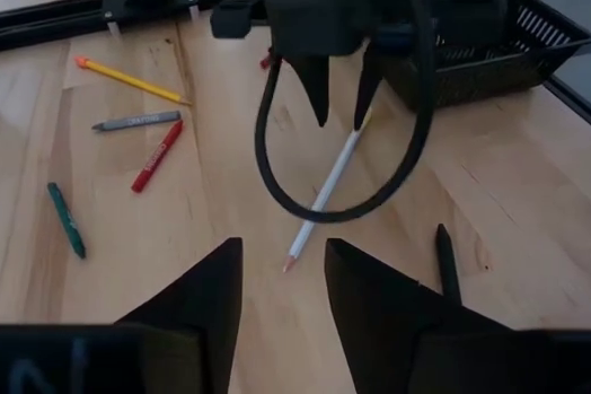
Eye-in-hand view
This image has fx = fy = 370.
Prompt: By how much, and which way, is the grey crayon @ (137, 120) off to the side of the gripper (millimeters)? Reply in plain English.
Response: Laterally, the grey crayon @ (137, 120) lies away from the gripper tips by 130 millimeters to the left.

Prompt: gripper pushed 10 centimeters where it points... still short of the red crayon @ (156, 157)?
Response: Yes

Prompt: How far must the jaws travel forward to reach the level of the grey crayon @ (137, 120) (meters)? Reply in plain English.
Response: Along the tool axis, the grey crayon @ (137, 120) sits beyond the tool tip by 0.268 meters.

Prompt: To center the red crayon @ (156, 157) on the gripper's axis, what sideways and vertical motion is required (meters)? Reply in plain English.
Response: To line the gripper up with the red crayon @ (156, 157) in its own frame, it should move 0.101 meters to the left and 0.024 meters down.

